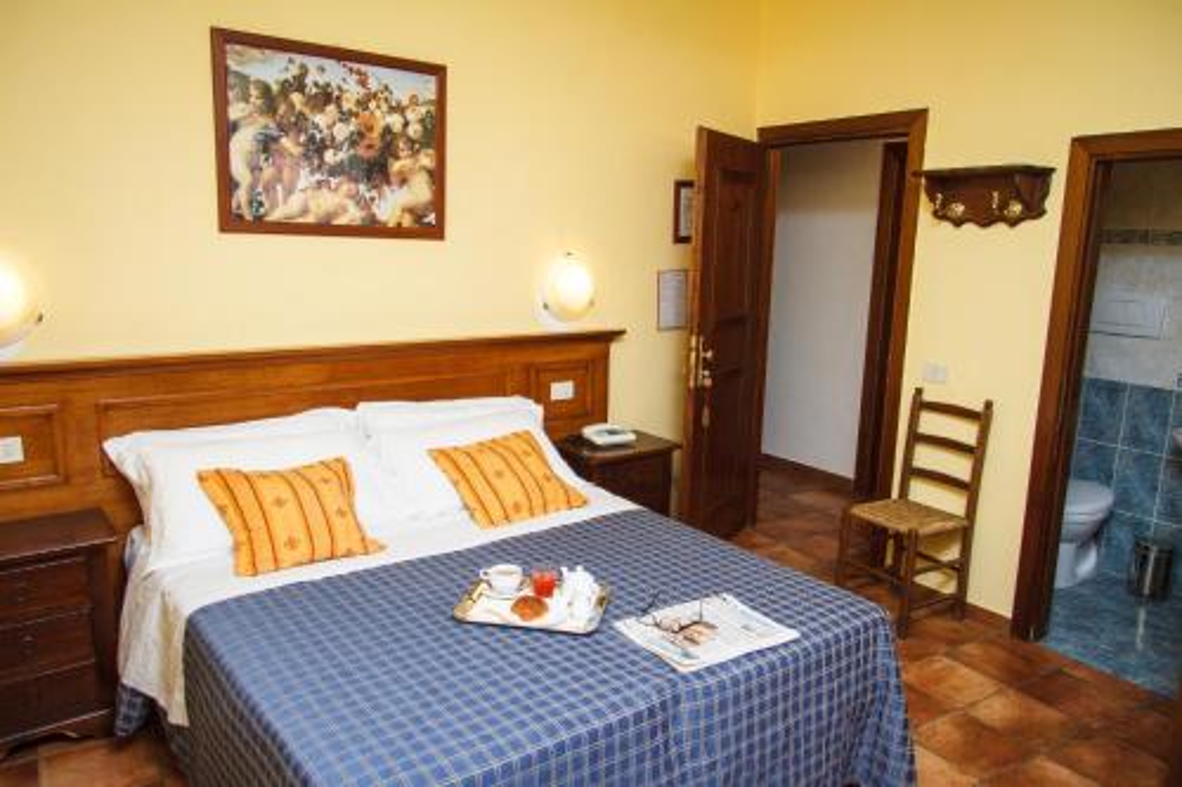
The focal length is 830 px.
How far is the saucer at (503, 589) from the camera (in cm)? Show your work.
Edge pixels: (481, 582), (525, 582)
Actual span ≈ 11.6 cm
Span in pixels = 525 - 481 = 44 px
Distance from the camera = focal length × actual span / span in pixels = 830 × 11.6 / 44 = 218.8 cm
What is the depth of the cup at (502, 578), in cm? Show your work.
Edge pixels: (479, 577), (525, 577)
Actual span ≈ 12.2 cm
Span in pixels = 525 - 479 = 46 px
Distance from the camera = focal length × actual span / span in pixels = 830 × 12.2 / 46 = 220.1 cm
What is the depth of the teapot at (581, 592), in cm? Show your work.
Edge pixels: (579, 565), (579, 614)
Actual span ≈ 13.1 cm
Span in pixels = 614 - 565 = 49 px
Distance from the camera = focal length × actual span / span in pixels = 830 × 13.1 / 49 = 221.9 cm
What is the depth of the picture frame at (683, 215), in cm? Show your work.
Edge pixels: (683, 179), (682, 244)
Actual span ≈ 32.3 cm
Span in pixels = √((683 - 682)² + (244 - 179)²) = 65 px
Distance from the camera = focal length × actual span / span in pixels = 830 × 32.3 / 65 = 412.4 cm
